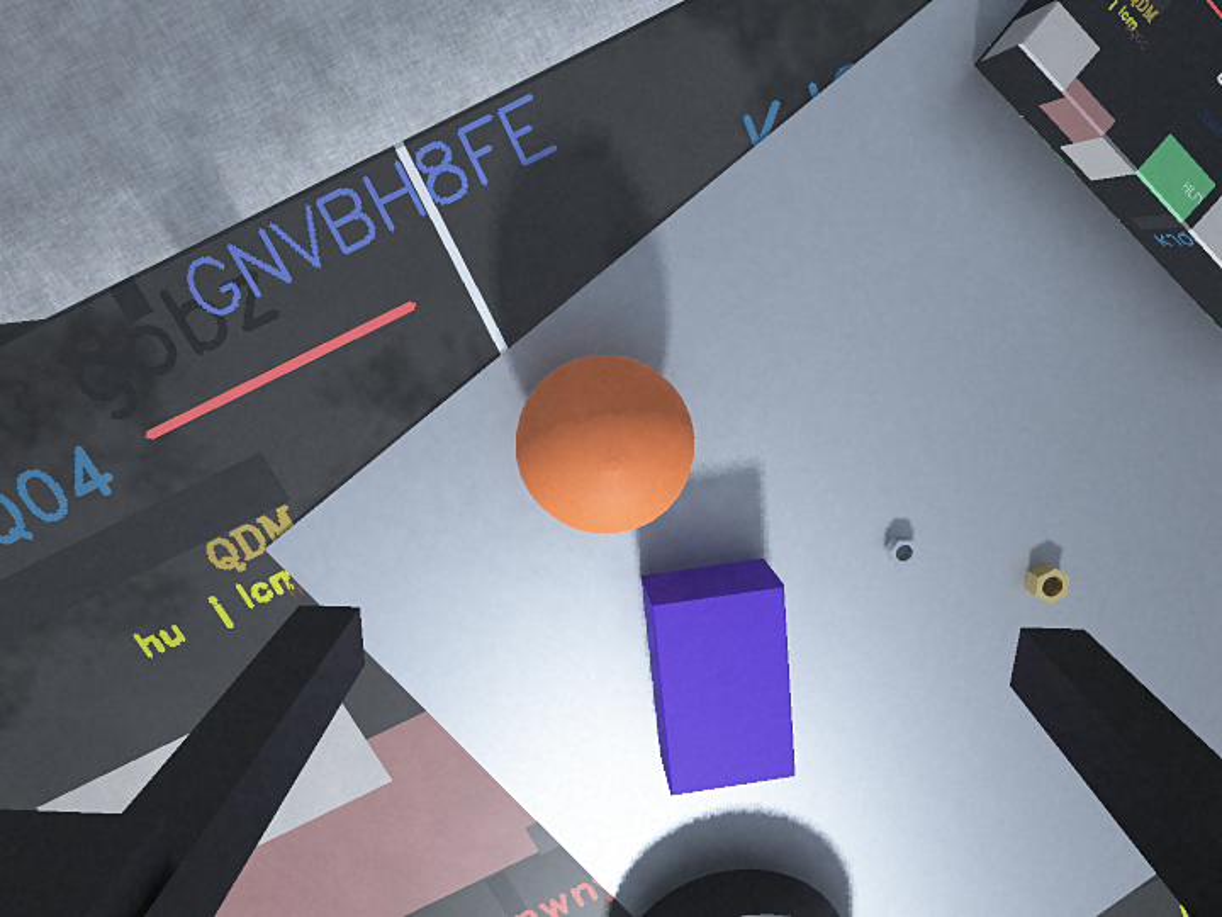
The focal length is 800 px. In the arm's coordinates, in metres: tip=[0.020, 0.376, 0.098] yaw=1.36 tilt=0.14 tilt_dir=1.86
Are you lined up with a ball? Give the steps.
Ball: at (605, 444)
Spot straight below the gripper: (622, 488)
Error right in the image ≈ -0.006 m
Error up in the image ≈ 0.013 m
Image right, in the arm's axes = (cos(yaw), sin(yaw)) = (cos(1.36), sin(1.36)) = (0.209, 0.978)
Image up, in the arm's axes = (-sin(yaw), cos(yaw)) = (-0.978, 0.209)
Move = error right × image right + error up × image up = -0.006 × (0.209, 0.978) + 0.013 × (-0.978, 0.209) = (-0.014, -0.003) m
Goal = tip + move = (0.020, 0.376) + (-0.014, -0.003) = (0.006, 0.373) m
Distance to move = √((-0.014)² + (-0.003)²) = 0.014 m
Lined up (within 0.02 m)? 0.014 < 0.02, so yes
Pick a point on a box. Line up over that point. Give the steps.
Box: at (720, 675)
Spot straight below the gripper: (622, 488)
Error right in the image ≈ 0.040 m
Error up in the image ≈ -0.076 m
Image right, in the arm's axes = (cos(yaw), sin(yaw)) = (cos(1.36), sin(1.36)) = (0.209, 0.978)
Image up, in the arm's axes = (-sin(yaw), cos(yaw)) = (-0.978, 0.209)
Move = error right × image right + error up × image up = 0.040 × (0.209, 0.978) + (-0.076) × (-0.978, 0.209) = (0.083, 0.023) m
Goal = tip + move = (0.020, 0.376) + (0.083, 0.023) = (0.103, 0.399) m
Distance to move = √(0.083² + 0.023²) = 0.086 m
Lined up already (within 0.02 m)? 0.086 ≥ 0.02, so no
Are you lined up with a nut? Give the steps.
Nut: at (905, 556)
Spot straight below the gripper: (622, 488)
Error right in the image ≈ 0.114 m
Error up in the image ≈ -0.042 m
Image right, in the arm's axes = (cos(yaw), sin(yaw)) = (cos(1.36), sin(1.36)) = (0.209, 0.978)
Image up, in the arm's axes = (-sin(yaw), cos(yaw)) = (-0.978, 0.209)
Move = error right × image right + error up × image up = 0.114 × (0.209, 0.978) + (-0.042) × (-0.978, 0.209) = (0.065, 0.103) m
Goal = tip + move = (0.020, 0.376) + (0.065, 0.103) = (0.085, 0.479) m
Distance to move = √(0.065² + 0.103²) = 0.122 m
Lined up (within 0.02 m)? 0.122 ≥ 0.02, so no
